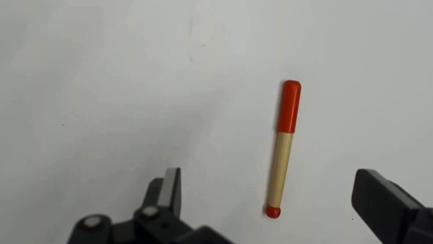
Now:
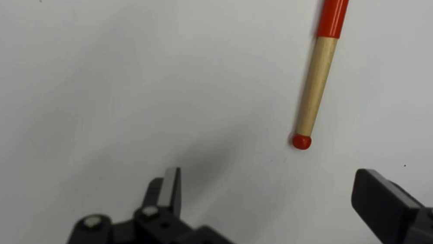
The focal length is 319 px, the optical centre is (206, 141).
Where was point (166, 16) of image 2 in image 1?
[163, 127]
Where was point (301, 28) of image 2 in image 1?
[265, 126]
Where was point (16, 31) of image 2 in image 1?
[42, 150]
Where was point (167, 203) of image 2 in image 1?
on the gripper
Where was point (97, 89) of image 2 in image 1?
[109, 188]
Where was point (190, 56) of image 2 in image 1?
[183, 154]
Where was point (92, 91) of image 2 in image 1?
[104, 190]
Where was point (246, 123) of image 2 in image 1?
[229, 201]
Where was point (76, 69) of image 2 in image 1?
[91, 174]
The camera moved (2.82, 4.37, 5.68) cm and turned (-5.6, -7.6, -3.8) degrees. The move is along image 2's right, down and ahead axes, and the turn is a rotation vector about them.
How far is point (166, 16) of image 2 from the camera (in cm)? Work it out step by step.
In image 1: (163, 127)
Lens distortion: small
With the camera's turn undone = (163, 127) rotated by (5.6, 7.6, 3.8) degrees = (207, 94)
Disparity in y = 94 - 16 = 78 px
Pixels from centre = 94 - 141 = -47 px
Depth = (focal length * move down - pixels from centre * move ahead) / disparity = (319 * 4.37 - (-47) * 5.68) / 78 = (1394.03 - (-266.96)) / 78 = 1660.99 / 78 = 21.3 cm
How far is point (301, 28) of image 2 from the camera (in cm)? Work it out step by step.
In image 1: (265, 126)
Lens distortion: small
With the camera's turn undone = (265, 126) rotated by (5.6, 7.6, 3.8) degrees = (313, 99)
Disparity in y = 99 - 28 = 71 px
Pixels from centre = 99 - 141 = -42 px
Depth = (focal length * move down - pixels from centre * move ahead) / disparity = (319 * 4.37 - (-42) * 5.68) / 71 = (1394.03 - (-238.56)) / 71 = 1632.59 / 71 = 23.0 cm
